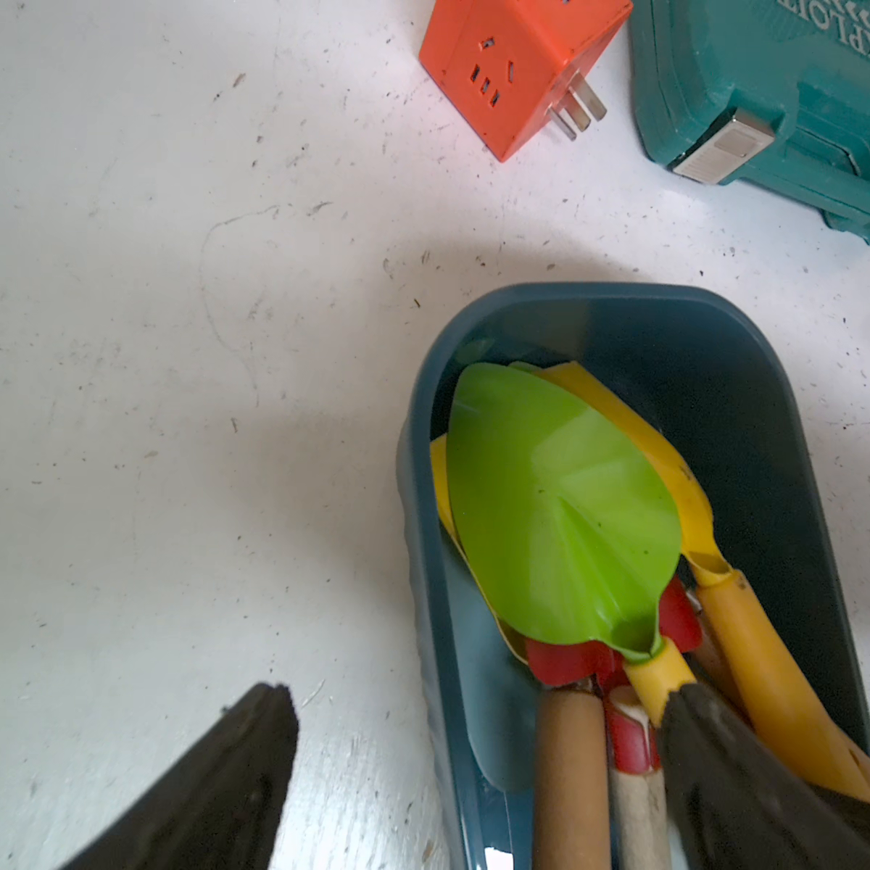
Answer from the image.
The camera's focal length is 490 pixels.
Is the orange plug cube at pixel (507,56) positioned less than 40 cm from the arm's fingertips?
A. No B. Yes
Answer: B. Yes
